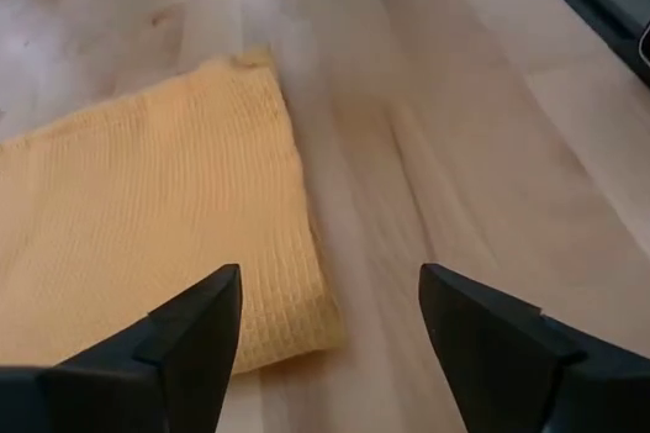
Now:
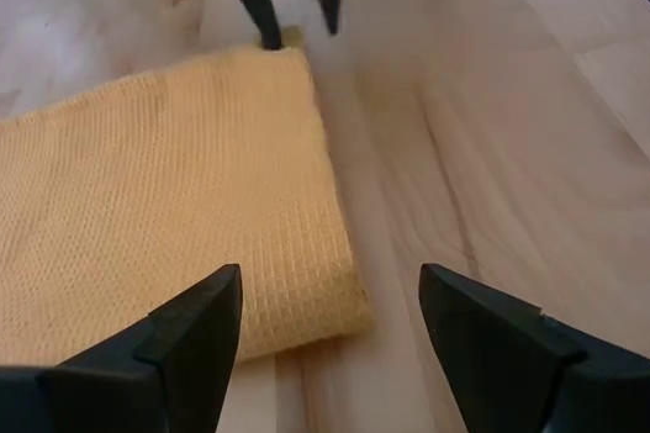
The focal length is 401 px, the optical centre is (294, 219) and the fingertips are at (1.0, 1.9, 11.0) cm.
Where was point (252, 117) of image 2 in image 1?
[231, 140]
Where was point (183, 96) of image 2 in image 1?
[163, 118]
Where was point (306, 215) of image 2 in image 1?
[281, 242]
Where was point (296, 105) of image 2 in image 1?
[269, 126]
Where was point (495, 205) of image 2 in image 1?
[456, 217]
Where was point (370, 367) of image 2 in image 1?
[346, 379]
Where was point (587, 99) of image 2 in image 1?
[536, 118]
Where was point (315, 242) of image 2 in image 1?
[288, 269]
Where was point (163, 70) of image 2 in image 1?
[143, 93]
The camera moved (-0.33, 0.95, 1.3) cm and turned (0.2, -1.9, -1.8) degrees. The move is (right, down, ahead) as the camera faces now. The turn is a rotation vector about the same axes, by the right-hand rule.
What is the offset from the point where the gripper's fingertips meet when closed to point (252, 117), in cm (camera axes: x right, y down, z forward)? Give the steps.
Same point in image 1: (231, 140)
Lens distortion: small
Corrected for the turn = (231, 140) rotated by (-0.2, 1.9, 1.8) degrees = (247, 140)
Disparity in y = 140 - 117 = 23 px
Pixels from centre = 140 - 219 = -79 px
Depth = (focal length * move down - pixels from centre * move ahead) / disparity = (401 * 0.95 - (-79) * 1.3) / 23 = (380.95 - (-102.7)) / 23 = 483.65 / 23 = 21.0 cm
Right of the camera = (x - centre x) * depth / focal length = (252 - 294) * 21.0 / 401 = -2.2 cm
Down from the camera = (y - centre y) * depth / focal length = (117 - 219) * 21.0 / 401 = -5.3 cm
From the fingertips = (right, down, depth) - fingertips = (-2.2, -5.3, 21.0) - (1.0, 1.9, 11.0) = (-3.2, -7.2, 10.0) cm
Is that point where the fingertips would close? no
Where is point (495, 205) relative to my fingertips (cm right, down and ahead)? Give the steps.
Same point in image 1: (456, 217)
Lens distortion: small
Corrected for the turn = (456, 217) rotated by (-0.2, 1.9, 1.8) degrees = (472, 224)
Disparity in x = 472 - 495 = -23 px
Pixels from centre = 472 - 294 = 178 px
Depth = (focal length * move right - pixels from centre * move ahead) / disparity = (401 * (-0.33) - 178 * 1.3) / (-23) = (-132.33 - 231.4) / (-23) = -363.73 / (-23) = 15.8 cm
Right of the camera = (x - centre x) * depth / focal length = (495 - 294) * 15.8 / 401 = 7.9 cm
Down from the camera = (y - centre y) * depth / focal length = (205 - 219) * 15.8 / 401 = -0.6 cm
From the fingertips = (right, down, depth) - fingertips = (7.9, -0.6, 15.8) - (1.0, 1.9, 11.0) = (6.9, -2.5, 4.8) cm
Is that point where the fingertips would close? no
